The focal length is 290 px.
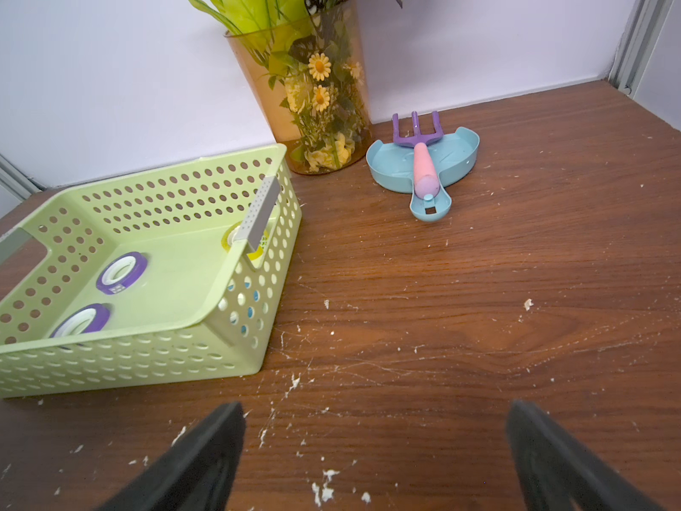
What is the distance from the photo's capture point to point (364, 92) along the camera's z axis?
404mm

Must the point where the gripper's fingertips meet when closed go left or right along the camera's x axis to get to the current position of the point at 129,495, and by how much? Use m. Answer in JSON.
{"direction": "left", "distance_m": 0.054}

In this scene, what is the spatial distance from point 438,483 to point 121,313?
1.162 feet

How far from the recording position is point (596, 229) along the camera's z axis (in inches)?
9.59

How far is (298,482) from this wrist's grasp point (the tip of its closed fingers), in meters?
0.13

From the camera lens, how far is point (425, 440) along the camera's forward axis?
176mm

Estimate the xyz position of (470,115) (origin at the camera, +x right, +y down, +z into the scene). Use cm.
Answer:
(21.5, -21.5, 45.7)

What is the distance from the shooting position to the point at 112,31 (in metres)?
0.48

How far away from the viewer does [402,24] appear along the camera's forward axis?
0.42 meters

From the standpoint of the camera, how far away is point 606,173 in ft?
0.94

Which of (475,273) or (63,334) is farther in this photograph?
(63,334)

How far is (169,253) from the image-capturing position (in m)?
0.40

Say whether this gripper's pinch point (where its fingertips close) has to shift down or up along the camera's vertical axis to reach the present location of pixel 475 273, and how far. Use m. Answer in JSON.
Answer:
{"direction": "up", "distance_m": 0.037}

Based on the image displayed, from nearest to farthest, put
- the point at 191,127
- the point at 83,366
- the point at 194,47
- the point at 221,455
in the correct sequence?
the point at 221,455
the point at 83,366
the point at 194,47
the point at 191,127

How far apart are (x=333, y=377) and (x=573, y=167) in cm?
33.8

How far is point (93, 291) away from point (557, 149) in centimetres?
59.9

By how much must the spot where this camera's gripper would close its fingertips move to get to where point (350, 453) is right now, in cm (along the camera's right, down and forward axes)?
(-0.6, 6.8, 9.1)

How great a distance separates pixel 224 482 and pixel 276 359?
0.524 ft

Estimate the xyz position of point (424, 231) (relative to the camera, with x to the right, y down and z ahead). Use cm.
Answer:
(9.1, -2.3, 29.9)

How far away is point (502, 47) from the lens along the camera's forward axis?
0.43 metres

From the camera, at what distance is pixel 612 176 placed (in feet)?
0.92

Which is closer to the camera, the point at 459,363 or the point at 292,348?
the point at 459,363

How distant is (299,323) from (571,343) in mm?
212

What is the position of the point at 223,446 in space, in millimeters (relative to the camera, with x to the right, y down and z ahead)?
(-34, 52, 86)

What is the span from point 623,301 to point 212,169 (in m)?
0.41

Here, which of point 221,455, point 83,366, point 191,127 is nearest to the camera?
point 221,455

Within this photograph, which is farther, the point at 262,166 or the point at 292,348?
the point at 262,166
